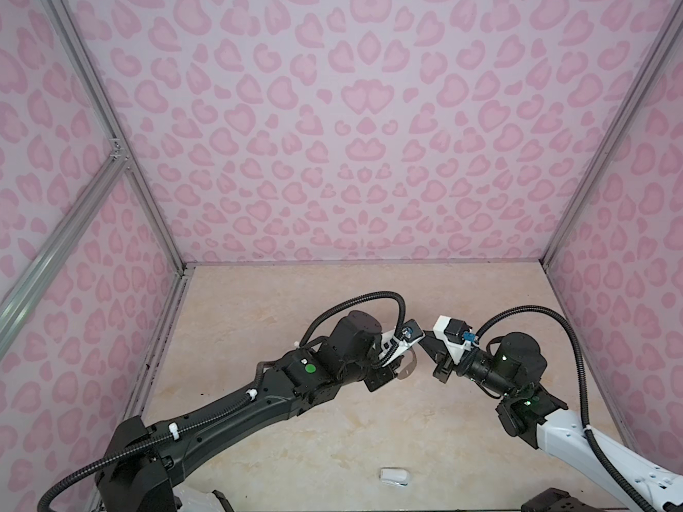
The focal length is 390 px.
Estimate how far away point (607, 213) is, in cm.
99.9
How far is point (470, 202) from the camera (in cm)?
109.6
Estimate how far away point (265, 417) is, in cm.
50.5
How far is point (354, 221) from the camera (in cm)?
114.6
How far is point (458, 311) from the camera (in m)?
1.106
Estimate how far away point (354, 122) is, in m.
0.924
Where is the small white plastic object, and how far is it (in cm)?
(390, 475), 81.0 cm
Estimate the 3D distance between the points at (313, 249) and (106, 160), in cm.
58.6
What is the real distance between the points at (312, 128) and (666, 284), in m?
0.863
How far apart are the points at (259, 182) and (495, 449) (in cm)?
88.1
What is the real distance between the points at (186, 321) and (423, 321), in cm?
67.4
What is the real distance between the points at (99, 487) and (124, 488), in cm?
4.0
